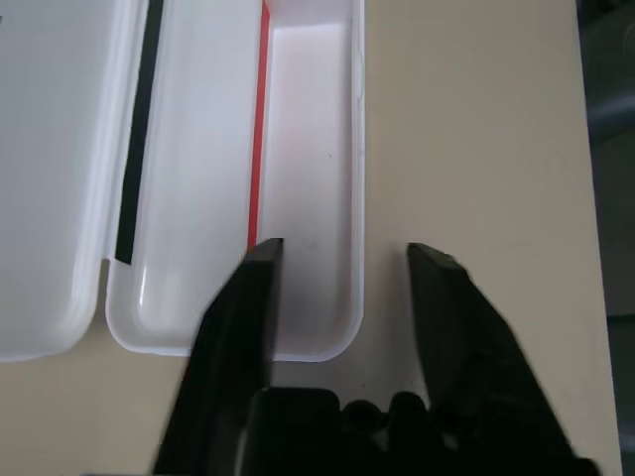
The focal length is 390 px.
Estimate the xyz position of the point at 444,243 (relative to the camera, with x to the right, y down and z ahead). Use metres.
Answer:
(0.045, 0.000, 0.141)

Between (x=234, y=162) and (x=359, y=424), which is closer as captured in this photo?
(x=359, y=424)

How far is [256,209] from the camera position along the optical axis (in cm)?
14.7

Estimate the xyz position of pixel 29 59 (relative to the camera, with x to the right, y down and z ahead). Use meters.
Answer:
(-0.087, -0.055, 0.117)

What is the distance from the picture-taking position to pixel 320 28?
16.3 centimetres

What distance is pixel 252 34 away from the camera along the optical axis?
0.540 ft

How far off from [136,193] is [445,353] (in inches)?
4.75

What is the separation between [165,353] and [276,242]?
57 millimetres

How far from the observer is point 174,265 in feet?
0.475

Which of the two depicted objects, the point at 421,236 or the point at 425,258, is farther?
the point at 421,236

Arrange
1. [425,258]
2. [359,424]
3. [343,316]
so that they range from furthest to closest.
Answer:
[343,316] → [425,258] → [359,424]

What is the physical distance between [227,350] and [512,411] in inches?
2.00

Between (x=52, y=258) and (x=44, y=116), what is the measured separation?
4.4 cm

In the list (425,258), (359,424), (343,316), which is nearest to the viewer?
(359,424)

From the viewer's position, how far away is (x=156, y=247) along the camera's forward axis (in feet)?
0.480

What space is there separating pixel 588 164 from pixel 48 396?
0.215m

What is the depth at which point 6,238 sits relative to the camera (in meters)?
0.107

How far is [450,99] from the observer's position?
6.04 inches

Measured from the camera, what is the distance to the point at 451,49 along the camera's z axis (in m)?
0.158

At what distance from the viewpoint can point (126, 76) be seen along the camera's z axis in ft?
0.486

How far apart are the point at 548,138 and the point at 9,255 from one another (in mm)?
181

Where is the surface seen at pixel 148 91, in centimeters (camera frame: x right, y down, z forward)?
(-6.8, -6.1, 15.7)

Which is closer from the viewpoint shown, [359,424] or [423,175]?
[359,424]
